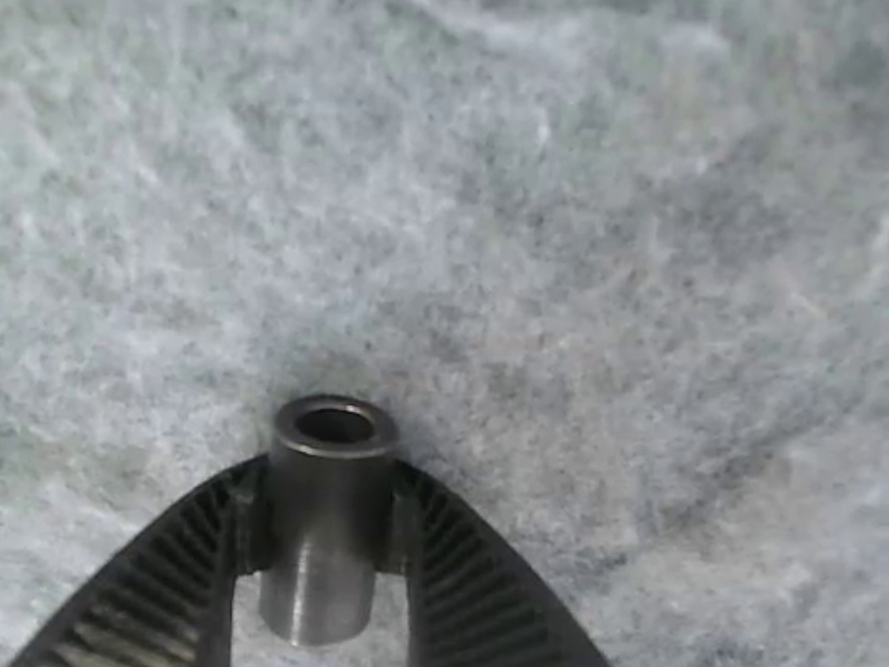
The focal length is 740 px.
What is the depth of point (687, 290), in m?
0.107
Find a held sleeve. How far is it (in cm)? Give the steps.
Location: (325, 535)
Endpoints: (328, 396), (328, 644)
Apparent span = 644 − 396 = 248 px
Physical span ≈ 3.8 cm
Distance = focal length × physical span ÷ apparent span = 740 × 3.8 ÷ 248 = 11.3 cm
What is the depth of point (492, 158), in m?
0.100
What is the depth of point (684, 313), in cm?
10.8
